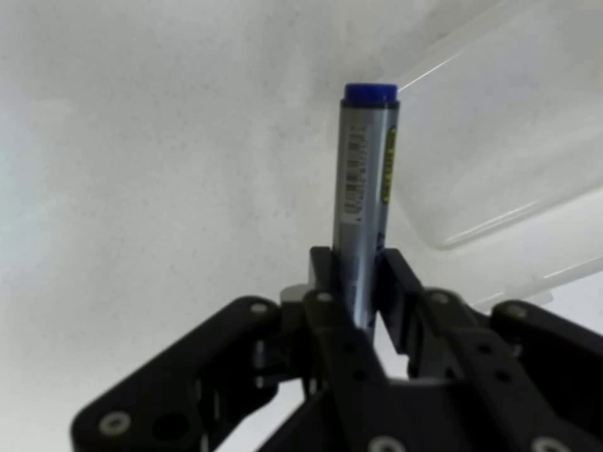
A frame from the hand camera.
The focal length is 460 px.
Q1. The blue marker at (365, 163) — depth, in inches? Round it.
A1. 6

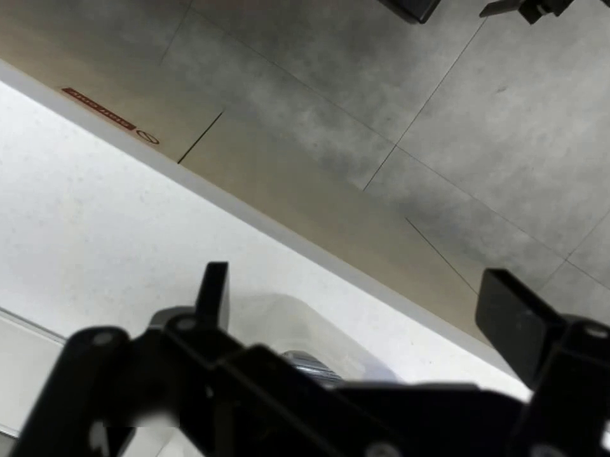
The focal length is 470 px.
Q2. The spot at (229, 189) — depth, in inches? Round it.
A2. 17

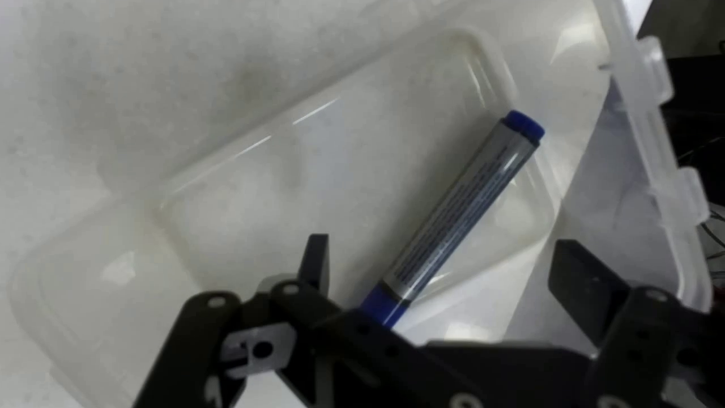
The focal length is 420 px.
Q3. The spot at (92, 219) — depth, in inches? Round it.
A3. 7

